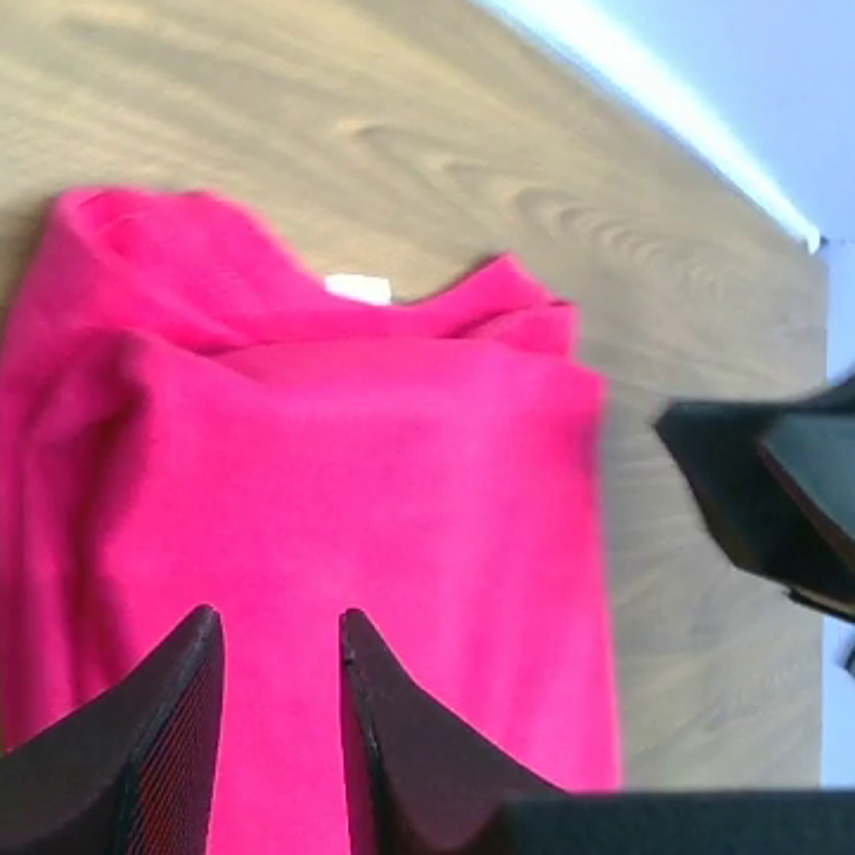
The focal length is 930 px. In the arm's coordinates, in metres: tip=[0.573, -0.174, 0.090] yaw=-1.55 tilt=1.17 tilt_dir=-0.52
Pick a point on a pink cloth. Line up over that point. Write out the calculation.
Pink cloth: at (273, 451)
Where the gripper would land: (80, 613)
Offset right in the picture ~ 0.051 m
Offset up in the picture ~ 0.035 m
Picture right, in the arm's axes = (cos(yaw), sin(yaw)) = (cos(-1.55), sin(-1.55)) = (0.021, -1.000)
Picture up, in the arm's axes = (-sin(yaw), cos(yaw)) = (1.000, 0.021)
Move = offset right * picture right + offset up * picture up = 0.051 * (0.021, -1.000) + 0.035 * (1.000, 0.021) = (0.036, -0.050) m
Goal = tip + move = (0.573, -0.174) + (0.036, -0.050) = (0.609, -0.224) m
Length of the move = sqrt(0.036**2 + (-0.050)**2) = 0.062 m
Lined up already (within 0.02 m)? 0.062 >= 0.02, so no
